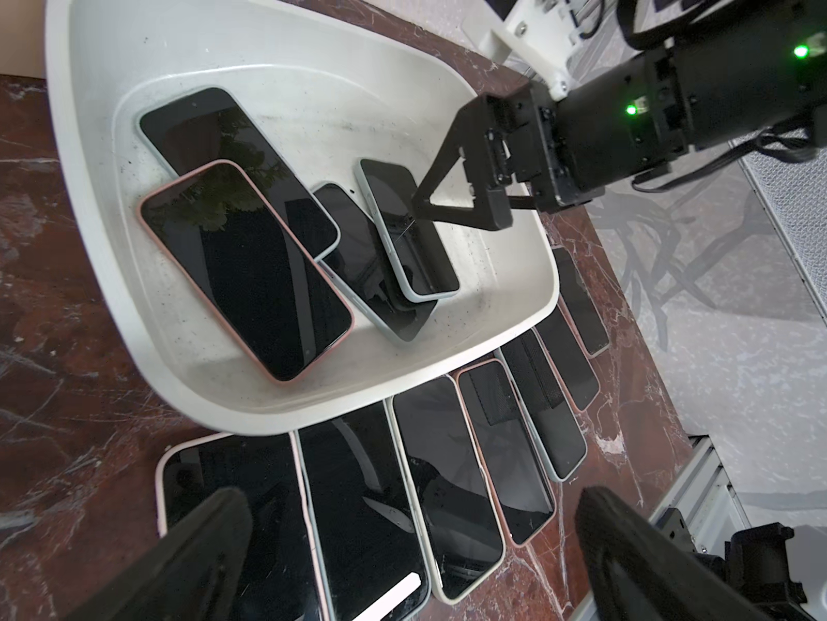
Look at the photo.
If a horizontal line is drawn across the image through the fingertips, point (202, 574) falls below it.
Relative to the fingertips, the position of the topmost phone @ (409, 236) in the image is higher.
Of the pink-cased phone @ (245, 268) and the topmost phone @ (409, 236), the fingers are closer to the pink-cased phone.
